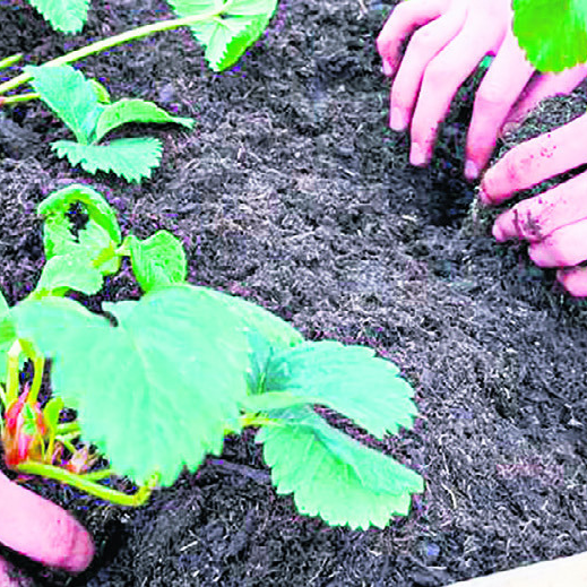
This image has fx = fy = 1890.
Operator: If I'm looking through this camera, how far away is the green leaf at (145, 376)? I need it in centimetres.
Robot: 58.4
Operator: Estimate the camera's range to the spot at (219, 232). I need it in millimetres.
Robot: 826
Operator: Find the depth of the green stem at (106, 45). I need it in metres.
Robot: 0.905
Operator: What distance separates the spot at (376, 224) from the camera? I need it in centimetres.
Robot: 86.4
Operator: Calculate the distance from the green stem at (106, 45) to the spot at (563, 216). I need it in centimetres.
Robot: 23.2
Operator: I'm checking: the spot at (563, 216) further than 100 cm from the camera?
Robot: nope
